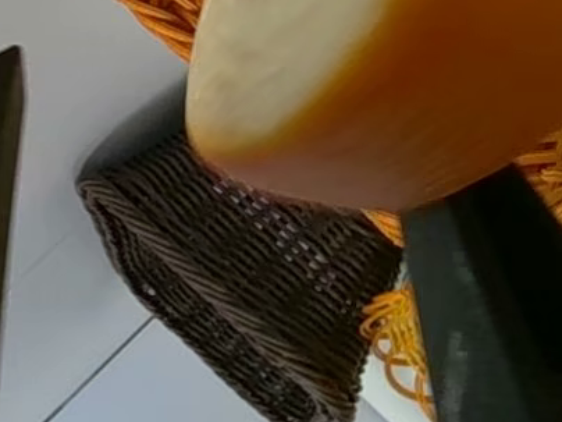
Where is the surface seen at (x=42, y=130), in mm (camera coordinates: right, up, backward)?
(-122, 41, -448)

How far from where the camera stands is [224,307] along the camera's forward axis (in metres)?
0.478

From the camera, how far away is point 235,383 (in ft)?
2.432

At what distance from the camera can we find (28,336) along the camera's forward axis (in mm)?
729

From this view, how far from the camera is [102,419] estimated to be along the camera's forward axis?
944 mm

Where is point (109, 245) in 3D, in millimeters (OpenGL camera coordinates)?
(-130, -26, -676)

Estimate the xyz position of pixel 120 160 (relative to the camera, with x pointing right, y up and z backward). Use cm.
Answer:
(-10.1, 3.1, -56.1)

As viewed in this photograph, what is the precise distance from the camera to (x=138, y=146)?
56.3cm

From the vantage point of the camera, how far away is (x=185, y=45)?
261mm

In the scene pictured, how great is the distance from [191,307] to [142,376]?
0.244 meters

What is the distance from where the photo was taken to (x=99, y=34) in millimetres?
420

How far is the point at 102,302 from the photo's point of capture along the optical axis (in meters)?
0.848

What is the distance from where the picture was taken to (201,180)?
505 millimetres
